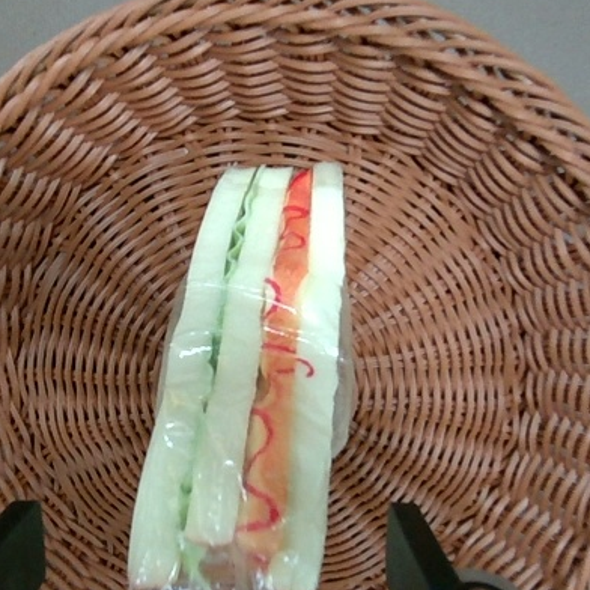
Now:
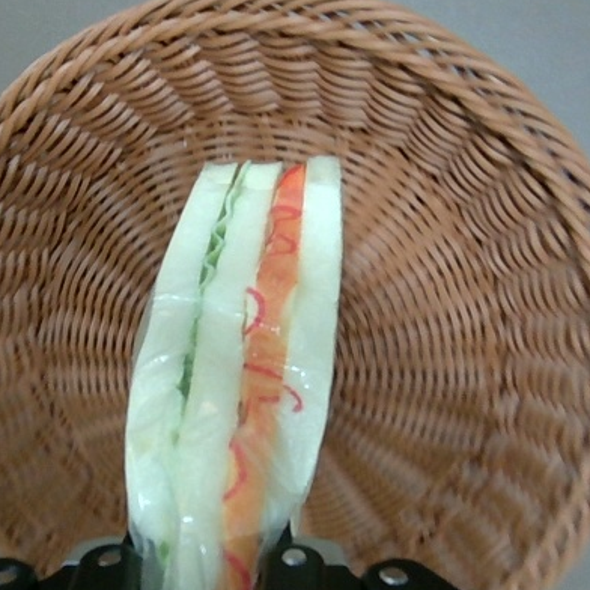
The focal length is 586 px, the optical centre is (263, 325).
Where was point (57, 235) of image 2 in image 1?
[43, 249]
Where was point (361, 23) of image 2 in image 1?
[386, 19]
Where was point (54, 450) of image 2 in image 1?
[35, 489]
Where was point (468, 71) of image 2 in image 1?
[497, 71]
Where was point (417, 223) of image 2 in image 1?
[434, 235]
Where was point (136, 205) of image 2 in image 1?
[131, 217]
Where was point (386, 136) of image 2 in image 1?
[400, 143]
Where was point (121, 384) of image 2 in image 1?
[112, 413]
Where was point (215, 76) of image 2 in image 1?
[224, 76]
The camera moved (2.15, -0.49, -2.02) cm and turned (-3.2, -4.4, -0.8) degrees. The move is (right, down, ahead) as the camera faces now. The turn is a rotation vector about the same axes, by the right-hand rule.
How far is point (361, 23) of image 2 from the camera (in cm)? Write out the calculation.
Same point in image 1: (386, 19)
Lens distortion: small
Corrected for the turn = (386, 19) rotated by (3.2, 4.4, 0.8) degrees = (443, -29)
Shift in x = 443 - 361 = 82 px
Pixels from centre = 443 - 263 = 180 px
Depth = (focal length · move right - pixels from centre · move ahead) / shift = (586 · 2.15 - 180 · (-2.02)) / 82 = (1259.9 - (-363.6)) / 82 = 1623.5 / 82 = 19.8 cm
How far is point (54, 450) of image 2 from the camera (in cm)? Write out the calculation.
Same point in image 1: (35, 489)
Lens distortion: small
Corrected for the turn = (35, 489) rotated by (3.2, 4.4, 0.8) degrees = (86, 448)
Shift in x = 86 - 54 = 32 px
Pixels from centre = 86 - 263 = -177 px
Depth = (focal length · move right - pixels from centre · move ahead) / shift = (586 · 2.15 - (-177) · (-2.02)) / 32 = (1259.9 - 357.54) / 32 = 902.36 / 32 = 28.2 cm
